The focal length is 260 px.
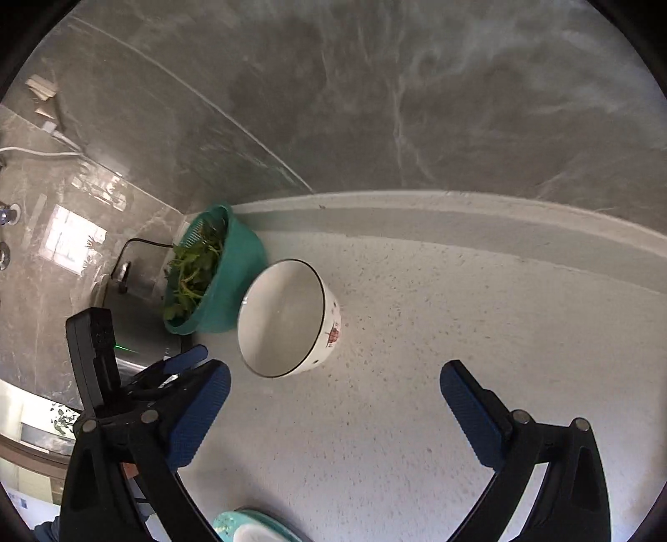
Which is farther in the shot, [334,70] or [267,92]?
[267,92]

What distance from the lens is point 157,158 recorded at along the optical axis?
0.951 ft

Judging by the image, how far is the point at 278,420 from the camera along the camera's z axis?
0.811 ft

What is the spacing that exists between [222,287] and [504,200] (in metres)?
0.305

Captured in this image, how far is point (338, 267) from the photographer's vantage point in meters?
0.269

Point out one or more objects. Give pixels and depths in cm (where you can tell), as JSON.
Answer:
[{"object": "teal-rimmed plate", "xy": [254, 528]}, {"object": "grey marble wall", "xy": [375, 104], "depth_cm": 12.4}]

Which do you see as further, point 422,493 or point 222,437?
point 222,437

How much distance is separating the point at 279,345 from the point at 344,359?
0.086m

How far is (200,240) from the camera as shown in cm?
33.4

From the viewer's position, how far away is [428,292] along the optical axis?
0.207m

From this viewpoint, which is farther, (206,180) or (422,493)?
(206,180)

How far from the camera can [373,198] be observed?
0.224 metres

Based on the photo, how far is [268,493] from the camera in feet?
0.720

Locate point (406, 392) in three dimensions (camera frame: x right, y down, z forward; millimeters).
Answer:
(59, 84, 189)

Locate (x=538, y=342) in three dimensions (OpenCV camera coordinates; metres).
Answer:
(0.152, 0.040, 0.142)

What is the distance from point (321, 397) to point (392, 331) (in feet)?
0.306

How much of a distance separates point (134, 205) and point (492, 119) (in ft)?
2.192

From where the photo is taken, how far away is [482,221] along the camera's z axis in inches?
6.61
